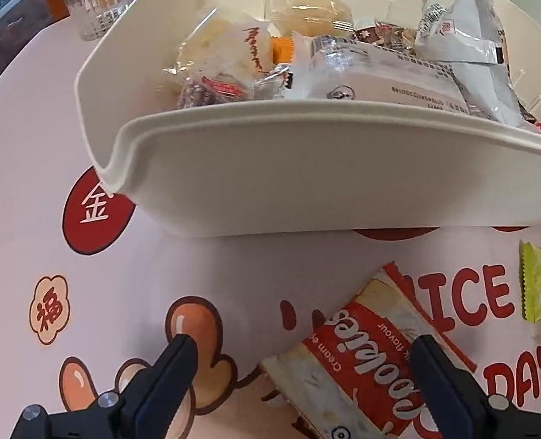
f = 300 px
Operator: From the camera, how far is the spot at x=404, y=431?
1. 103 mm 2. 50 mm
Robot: 1.
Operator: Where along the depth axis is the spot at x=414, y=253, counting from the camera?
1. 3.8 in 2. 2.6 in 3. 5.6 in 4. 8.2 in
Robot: 3.
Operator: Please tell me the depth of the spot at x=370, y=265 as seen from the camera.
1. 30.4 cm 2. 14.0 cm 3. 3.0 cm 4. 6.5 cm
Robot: 2.
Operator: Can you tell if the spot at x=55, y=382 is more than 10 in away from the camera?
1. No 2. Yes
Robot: 1.
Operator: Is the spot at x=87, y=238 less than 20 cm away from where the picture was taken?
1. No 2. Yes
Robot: 2.
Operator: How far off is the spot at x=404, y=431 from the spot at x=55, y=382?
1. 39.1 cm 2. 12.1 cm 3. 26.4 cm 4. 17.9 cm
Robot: 4.
